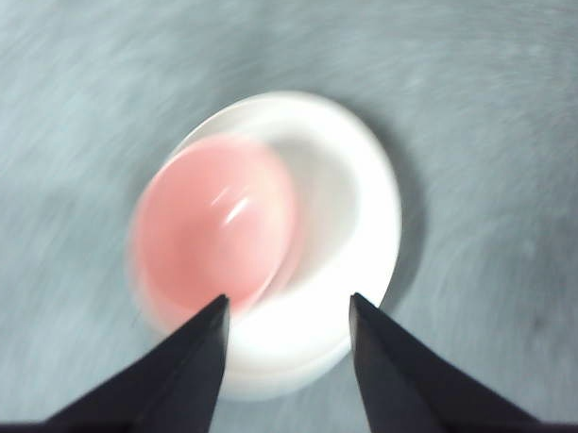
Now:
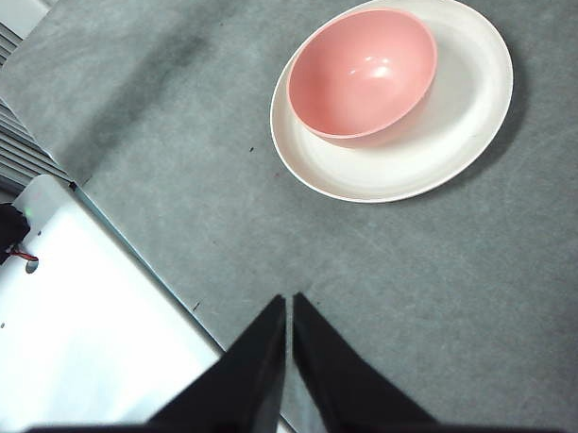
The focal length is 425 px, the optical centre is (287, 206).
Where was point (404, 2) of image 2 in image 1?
[250, 106]
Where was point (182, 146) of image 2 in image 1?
[60, 336]
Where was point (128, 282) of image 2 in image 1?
out of view
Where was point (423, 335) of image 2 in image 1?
out of view
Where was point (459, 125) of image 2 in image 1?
[351, 252]
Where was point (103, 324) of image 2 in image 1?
out of view
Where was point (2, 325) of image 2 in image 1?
out of view
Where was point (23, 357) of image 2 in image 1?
out of view
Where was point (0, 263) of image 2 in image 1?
out of view
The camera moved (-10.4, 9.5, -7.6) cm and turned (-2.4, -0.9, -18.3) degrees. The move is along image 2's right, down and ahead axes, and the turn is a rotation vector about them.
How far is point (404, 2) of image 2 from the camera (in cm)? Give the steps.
Match in image 1: (250, 106)
Lens distortion: small
Corrected for the turn = (250, 106) rotated by (2.4, 0.9, 18.3) degrees = (293, 82)
Parallax in x = 293 − 404 = -111 px
Pixels from centre = 293 − 287 = 6 px
Depth = (focal length × move right − pixels from centre × move ahead) ÷ parallax = (425 × (-10.4) − 6 × (-7.6)) ÷ (-111) = (-4420 − (-45.6)) ÷ (-111) = -4374.4 ÷ (-111) = 39.4 cm
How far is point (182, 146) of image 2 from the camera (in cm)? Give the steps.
Match in image 1: (60, 336)
Lens distortion: small
Corrected for the turn = (60, 336) rotated by (2.4, 0.9, 18.3) degrees = (44, 241)
Parallax in x = 44 − 182 = -138 px
Pixels from centre = 44 − 287 = -243 px
Depth = (focal length × move right − pixels from centre × move ahead) ÷ parallax = (425 × (-10.4) − (-243) × (-7.6)) ÷ (-138) = (-4420 − 1846.8) ÷ (-138) = -6266.8 ÷ (-138) = 45.4 cm
